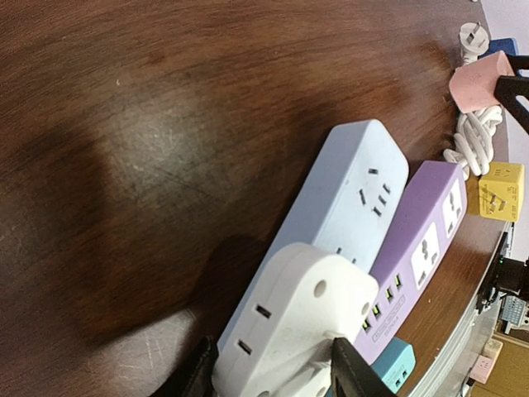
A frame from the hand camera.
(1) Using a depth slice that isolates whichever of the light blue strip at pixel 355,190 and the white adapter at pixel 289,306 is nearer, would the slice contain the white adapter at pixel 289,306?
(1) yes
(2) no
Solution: 1
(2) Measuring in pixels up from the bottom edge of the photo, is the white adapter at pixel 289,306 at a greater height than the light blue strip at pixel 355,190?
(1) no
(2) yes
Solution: 1
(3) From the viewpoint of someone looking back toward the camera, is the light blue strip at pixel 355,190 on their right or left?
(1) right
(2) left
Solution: 2
